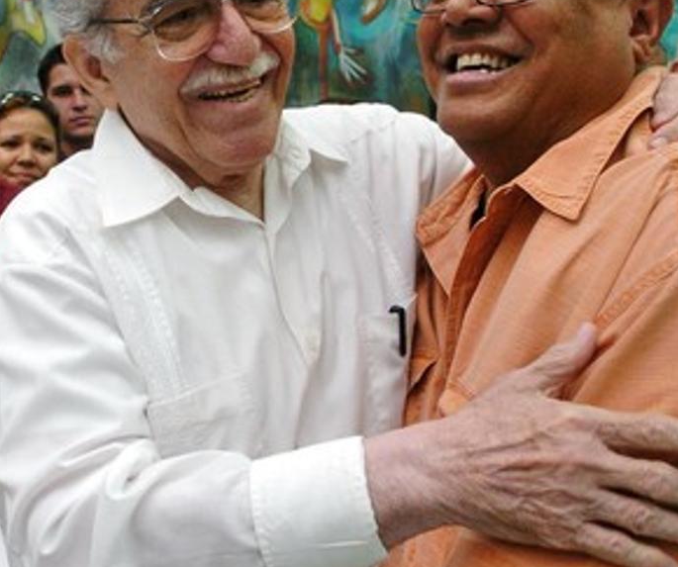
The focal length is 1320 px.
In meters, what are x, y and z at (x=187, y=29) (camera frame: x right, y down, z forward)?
(-0.21, -0.36, 1.84)

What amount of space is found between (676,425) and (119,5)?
1016 mm

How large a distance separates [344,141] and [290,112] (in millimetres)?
158

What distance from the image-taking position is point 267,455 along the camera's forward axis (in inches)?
69.0

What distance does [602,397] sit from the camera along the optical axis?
1328 millimetres

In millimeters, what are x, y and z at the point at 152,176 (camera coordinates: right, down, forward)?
(-257, -147, 1813)

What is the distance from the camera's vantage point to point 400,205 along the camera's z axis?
2076 mm

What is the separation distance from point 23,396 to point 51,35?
258 inches

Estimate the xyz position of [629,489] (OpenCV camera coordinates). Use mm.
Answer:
(274, 194, 1261)

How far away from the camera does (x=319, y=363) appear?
1842 mm

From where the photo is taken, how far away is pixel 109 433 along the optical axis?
1.54m

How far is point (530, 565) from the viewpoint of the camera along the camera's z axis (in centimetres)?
132

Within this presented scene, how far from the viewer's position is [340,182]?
2042 mm

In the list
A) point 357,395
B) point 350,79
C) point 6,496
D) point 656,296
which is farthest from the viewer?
point 350,79

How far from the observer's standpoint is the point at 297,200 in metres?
1.98

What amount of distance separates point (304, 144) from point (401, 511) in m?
0.77

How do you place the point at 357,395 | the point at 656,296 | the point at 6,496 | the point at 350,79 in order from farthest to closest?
the point at 350,79, the point at 357,395, the point at 6,496, the point at 656,296

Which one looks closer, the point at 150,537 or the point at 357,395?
the point at 150,537

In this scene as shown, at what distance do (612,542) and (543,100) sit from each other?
2.31ft

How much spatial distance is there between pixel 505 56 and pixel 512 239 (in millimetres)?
284

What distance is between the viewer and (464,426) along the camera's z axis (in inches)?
54.3

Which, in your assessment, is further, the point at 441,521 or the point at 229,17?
the point at 229,17
